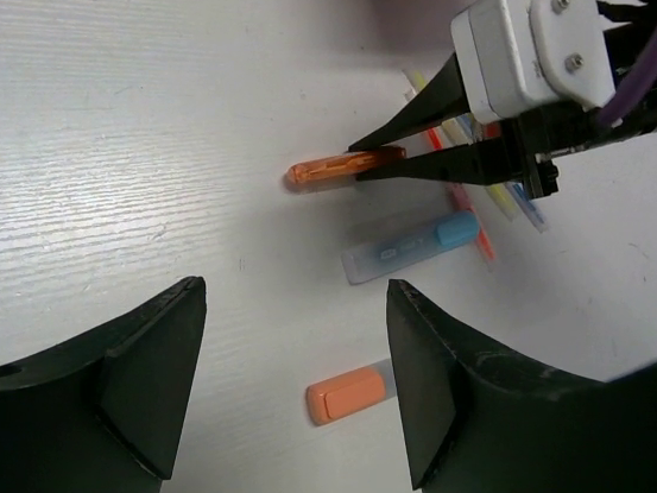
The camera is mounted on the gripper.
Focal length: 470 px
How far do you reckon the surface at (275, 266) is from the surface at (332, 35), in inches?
6.9
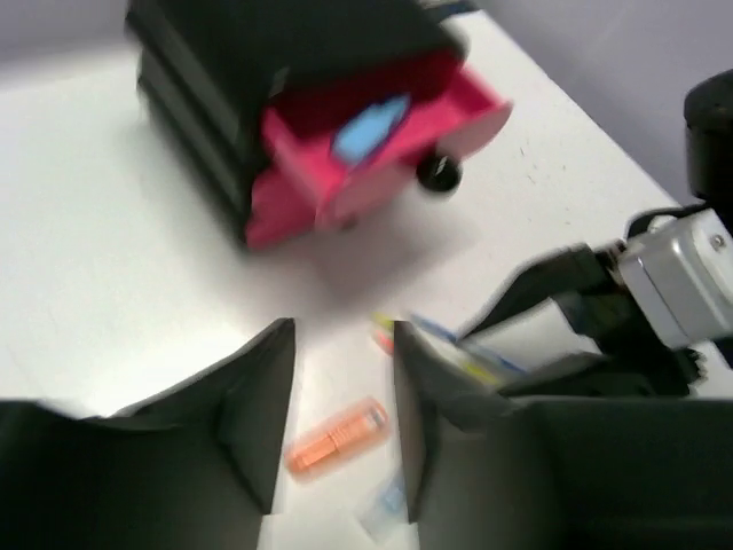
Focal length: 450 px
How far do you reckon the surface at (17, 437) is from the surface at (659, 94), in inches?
30.0
